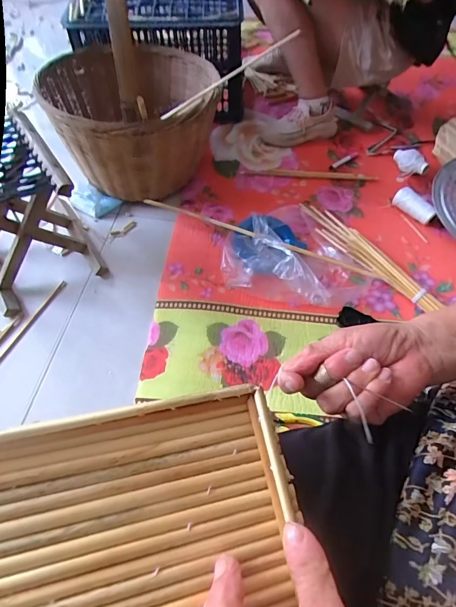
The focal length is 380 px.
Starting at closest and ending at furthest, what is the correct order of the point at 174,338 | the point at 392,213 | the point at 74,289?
the point at 174,338 < the point at 74,289 < the point at 392,213

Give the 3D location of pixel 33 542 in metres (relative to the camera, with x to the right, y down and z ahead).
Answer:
(-0.097, 0.119, 0.187)

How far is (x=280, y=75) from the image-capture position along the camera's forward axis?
45.11 inches

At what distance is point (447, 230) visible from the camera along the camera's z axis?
36.26 inches

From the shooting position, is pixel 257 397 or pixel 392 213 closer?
pixel 257 397

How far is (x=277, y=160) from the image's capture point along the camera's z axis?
3.355 feet

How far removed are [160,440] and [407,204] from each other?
91.1 centimetres

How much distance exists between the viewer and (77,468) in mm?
205

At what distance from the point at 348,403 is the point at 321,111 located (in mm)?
946

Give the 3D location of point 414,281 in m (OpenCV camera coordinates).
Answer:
(0.415, -0.048, 0.833)

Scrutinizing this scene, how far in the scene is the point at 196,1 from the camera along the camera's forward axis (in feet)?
3.000

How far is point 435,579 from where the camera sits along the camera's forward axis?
0.706ft

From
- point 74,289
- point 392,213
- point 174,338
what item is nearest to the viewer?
point 174,338

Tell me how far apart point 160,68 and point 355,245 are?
64.5 cm

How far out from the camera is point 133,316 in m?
0.774

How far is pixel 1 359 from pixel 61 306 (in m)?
0.147

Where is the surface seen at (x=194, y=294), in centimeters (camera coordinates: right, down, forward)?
(-7.1, -1.9, 79.5)

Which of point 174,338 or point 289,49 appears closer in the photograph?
point 174,338

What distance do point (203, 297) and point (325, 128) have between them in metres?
0.629

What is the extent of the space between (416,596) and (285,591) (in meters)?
0.082

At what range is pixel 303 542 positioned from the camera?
7.40 inches

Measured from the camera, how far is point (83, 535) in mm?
192

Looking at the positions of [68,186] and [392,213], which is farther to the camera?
[392,213]
